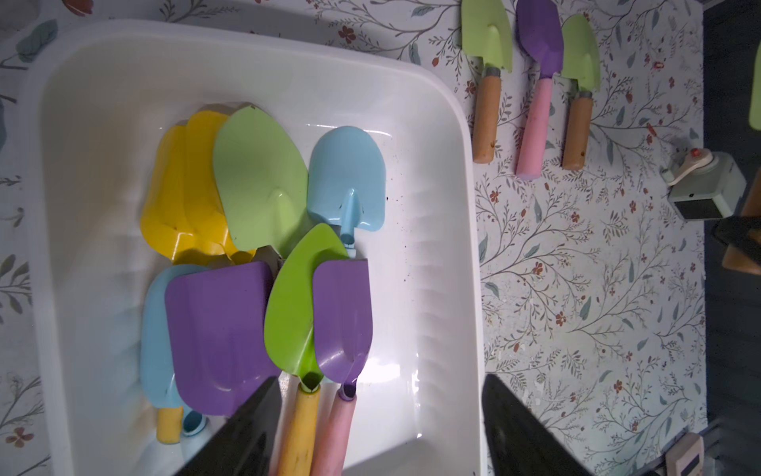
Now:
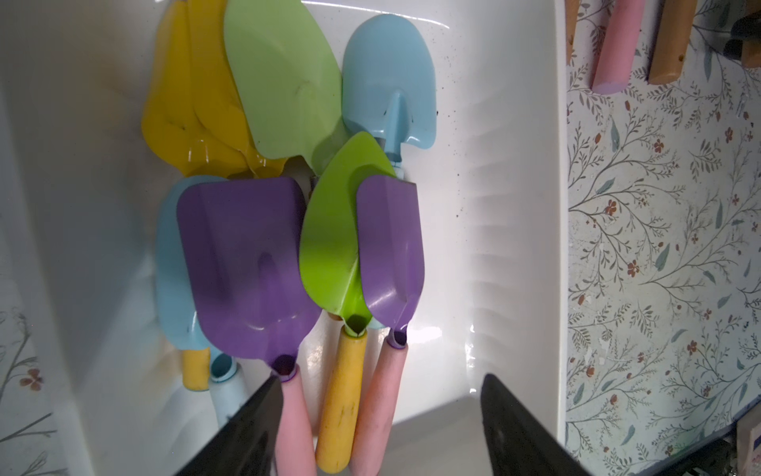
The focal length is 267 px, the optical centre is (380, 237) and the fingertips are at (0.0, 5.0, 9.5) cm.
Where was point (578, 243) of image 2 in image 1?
[510, 299]
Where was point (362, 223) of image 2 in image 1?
[317, 299]
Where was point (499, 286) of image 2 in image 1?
[438, 341]
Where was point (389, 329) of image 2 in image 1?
[340, 384]
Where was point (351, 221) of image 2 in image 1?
[309, 296]
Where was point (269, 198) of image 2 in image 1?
[241, 281]
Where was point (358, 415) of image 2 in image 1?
[312, 460]
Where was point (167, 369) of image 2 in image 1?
[144, 425]
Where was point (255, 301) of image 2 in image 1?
[225, 365]
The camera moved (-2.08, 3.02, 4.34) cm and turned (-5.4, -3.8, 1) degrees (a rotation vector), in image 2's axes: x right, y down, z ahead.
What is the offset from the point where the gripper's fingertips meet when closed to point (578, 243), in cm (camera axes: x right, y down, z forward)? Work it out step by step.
In image 1: (510, 299)
Lens distortion: small
Corrected for the turn = (510, 299) rotated by (5.4, 3.8, -1) degrees = (531, 272)
Shift in x = 531 − 578 = -47 px
Pixels from centre = 531 − 380 = 151 px
Depth = (focal length × move right − pixels from centre × move ahead) ÷ shift = (267 × (-2.08) − 151 × 4.34) ÷ (-47) = (-555.36 − 655.34) ÷ (-47) = -1210.7 ÷ (-47) = 25.8 cm
Right of the camera = (x − centre x) × depth ÷ focal length = (578 − 380) × 25.8 ÷ 267 = 19.1 cm
Down from the camera = (y − centre y) × depth ÷ focal length = (243 − 237) × 25.8 ÷ 267 = 0.6 cm
From the fingertips = (right, down, depth) − fingertips = (19.1, 0.6, 25.8) − (0.0, 5.0, 9.5) = (19.1, -4.4, 16.3) cm
Would the fingertips close on that exact spot? no
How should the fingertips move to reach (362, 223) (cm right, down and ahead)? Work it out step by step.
In image 1: (317, 299)
Lens distortion: small, but non-square pixels can throw off triangulation
Depth by eye ≈ 14.8 cm
Right of the camera = (x − centre x) × depth ÷ focal length = (362 − 380) × 14.8 ÷ 267 = -1.0 cm
Down from the camera = (y − centre y) × depth ÷ focal length = (223 − 237) × 14.8 ÷ 267 = -0.8 cm
From the fingertips = (right, down, depth) − fingertips = (-1.0, -0.8, 14.8) − (0.0, 5.0, 9.5) = (-1.0, -5.8, 5.3) cm
Would the fingertips close on that exact spot? no
